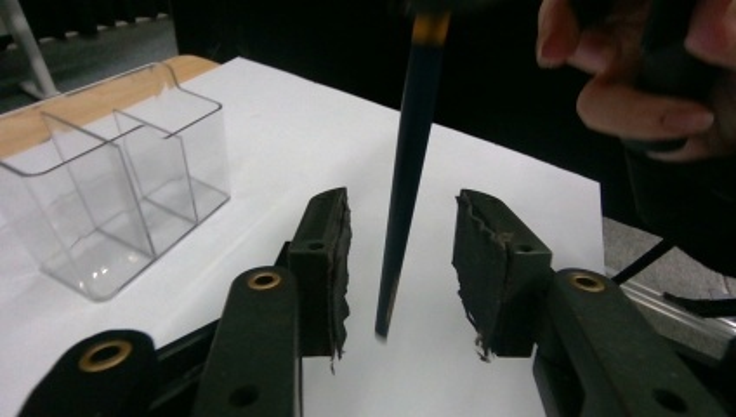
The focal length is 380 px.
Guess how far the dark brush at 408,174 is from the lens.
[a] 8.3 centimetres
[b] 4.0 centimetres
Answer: [a] 8.3 centimetres
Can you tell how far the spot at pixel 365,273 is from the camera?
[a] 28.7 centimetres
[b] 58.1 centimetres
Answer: [a] 28.7 centimetres
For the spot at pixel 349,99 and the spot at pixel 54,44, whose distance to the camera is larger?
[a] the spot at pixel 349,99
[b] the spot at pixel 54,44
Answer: [b] the spot at pixel 54,44
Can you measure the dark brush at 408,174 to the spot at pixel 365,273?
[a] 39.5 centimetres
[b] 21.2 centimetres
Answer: [b] 21.2 centimetres
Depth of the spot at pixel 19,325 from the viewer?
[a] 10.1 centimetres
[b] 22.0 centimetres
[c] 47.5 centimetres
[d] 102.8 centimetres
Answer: [b] 22.0 centimetres
